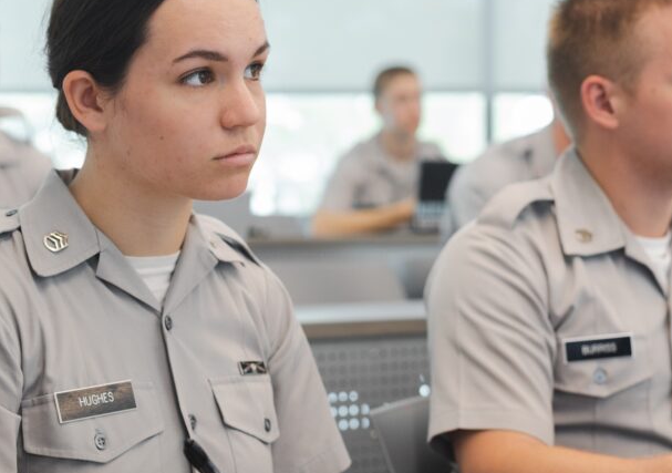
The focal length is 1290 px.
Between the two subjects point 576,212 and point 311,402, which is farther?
point 576,212

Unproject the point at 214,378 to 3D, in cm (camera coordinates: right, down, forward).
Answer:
(-14, 17, 152)

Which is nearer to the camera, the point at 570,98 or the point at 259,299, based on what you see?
the point at 259,299

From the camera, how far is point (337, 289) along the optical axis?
3.34 metres

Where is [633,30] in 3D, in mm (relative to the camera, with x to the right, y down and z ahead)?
(461, -319, 2002)

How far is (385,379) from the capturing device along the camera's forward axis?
2.67 metres

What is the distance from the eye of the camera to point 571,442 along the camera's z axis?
1877 mm

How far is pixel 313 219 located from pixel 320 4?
5.32 ft

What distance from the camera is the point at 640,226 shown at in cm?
200

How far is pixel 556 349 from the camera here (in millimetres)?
1866

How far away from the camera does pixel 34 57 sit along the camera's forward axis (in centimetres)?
161

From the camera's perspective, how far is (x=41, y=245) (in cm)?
148

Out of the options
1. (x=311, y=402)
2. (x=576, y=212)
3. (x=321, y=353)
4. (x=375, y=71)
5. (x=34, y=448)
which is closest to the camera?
(x=34, y=448)

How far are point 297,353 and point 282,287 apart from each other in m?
0.10

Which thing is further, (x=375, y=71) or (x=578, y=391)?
(x=375, y=71)

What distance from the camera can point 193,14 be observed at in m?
1.46

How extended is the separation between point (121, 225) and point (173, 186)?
0.10 meters

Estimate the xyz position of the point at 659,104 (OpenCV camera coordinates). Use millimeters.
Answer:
(493, -201, 1968)

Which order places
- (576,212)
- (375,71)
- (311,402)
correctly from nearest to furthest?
(311,402) < (576,212) < (375,71)

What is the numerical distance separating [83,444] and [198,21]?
1.59ft

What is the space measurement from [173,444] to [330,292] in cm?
187

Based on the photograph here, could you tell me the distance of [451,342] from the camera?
185 centimetres

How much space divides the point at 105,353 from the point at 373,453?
1.20 meters
